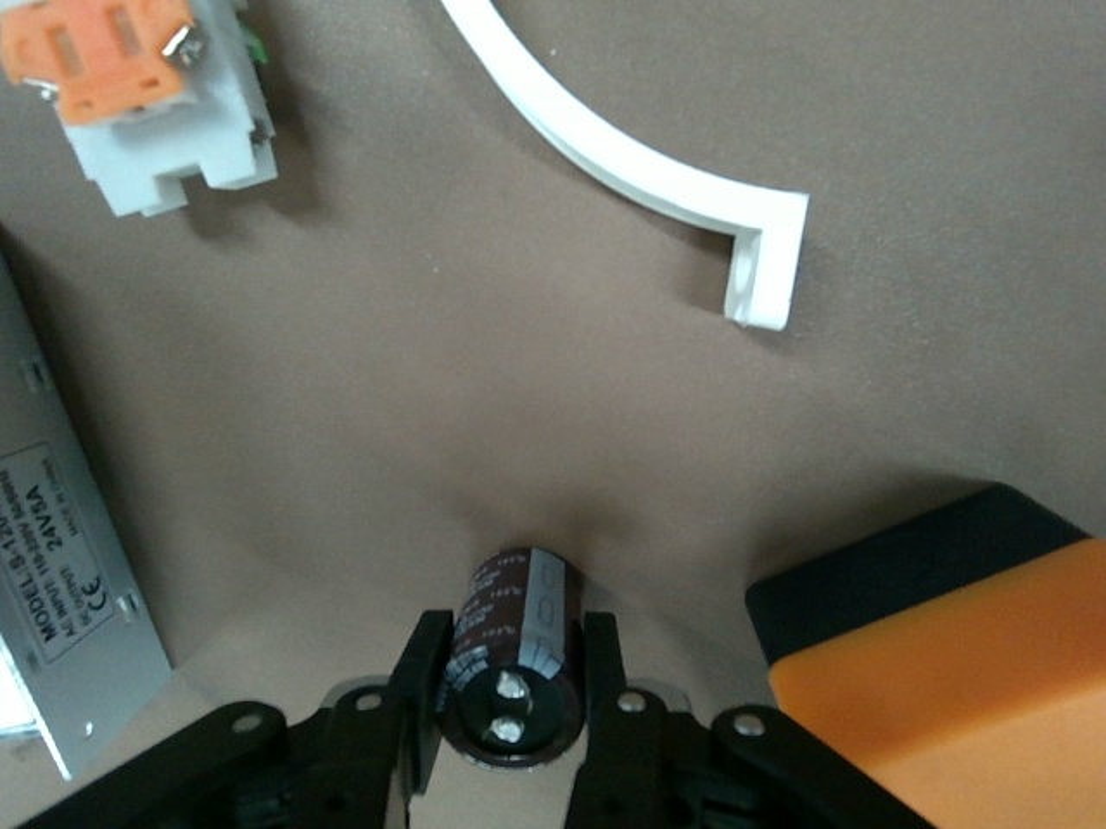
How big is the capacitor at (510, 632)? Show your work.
Actual size ~ 4.9 cm
Opposite edges: (510, 550), (510, 767)
Apparent size = 767 - 550 = 217 px
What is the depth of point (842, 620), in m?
0.14
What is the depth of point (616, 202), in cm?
14.5
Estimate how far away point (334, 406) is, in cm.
16.2
